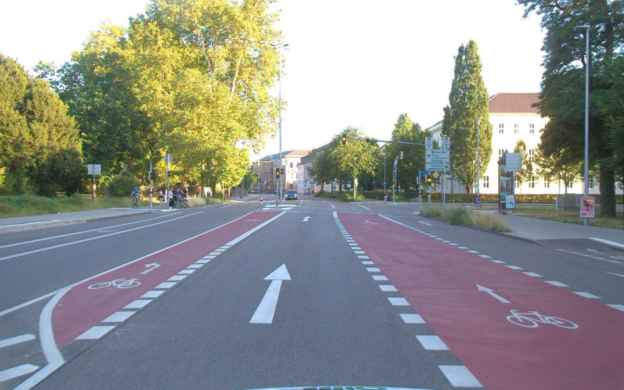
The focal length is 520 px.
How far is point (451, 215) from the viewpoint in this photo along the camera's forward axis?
93.6 feet

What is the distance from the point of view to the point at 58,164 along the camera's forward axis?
57465 mm

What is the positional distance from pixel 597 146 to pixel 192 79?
138 ft

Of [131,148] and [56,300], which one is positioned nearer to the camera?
[56,300]

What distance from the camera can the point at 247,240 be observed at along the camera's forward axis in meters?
15.4

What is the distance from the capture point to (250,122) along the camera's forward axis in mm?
71897

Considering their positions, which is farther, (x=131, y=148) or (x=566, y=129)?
(x=131, y=148)

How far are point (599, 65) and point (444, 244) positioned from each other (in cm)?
2168

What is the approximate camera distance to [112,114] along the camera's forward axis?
241 ft

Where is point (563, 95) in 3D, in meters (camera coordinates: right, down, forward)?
(14.31, -5.37, 30.53)

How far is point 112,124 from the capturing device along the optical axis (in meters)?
72.2

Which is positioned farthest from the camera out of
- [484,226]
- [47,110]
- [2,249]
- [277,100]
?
[277,100]

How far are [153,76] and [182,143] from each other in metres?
14.7

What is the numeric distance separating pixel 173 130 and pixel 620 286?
57637 millimetres

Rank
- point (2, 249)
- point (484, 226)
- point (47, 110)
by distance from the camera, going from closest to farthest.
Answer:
point (2, 249)
point (484, 226)
point (47, 110)

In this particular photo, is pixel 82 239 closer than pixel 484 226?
Yes

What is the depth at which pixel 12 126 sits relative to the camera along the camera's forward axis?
55.2 m

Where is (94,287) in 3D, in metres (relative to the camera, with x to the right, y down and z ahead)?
(-3.45, 1.41, 8.14)

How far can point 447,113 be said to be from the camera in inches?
2929

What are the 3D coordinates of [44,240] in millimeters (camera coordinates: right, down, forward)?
(-8265, 1399, 15910)

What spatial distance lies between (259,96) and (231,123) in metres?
11.1

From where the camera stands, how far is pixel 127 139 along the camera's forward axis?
75531mm

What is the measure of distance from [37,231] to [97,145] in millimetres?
57009
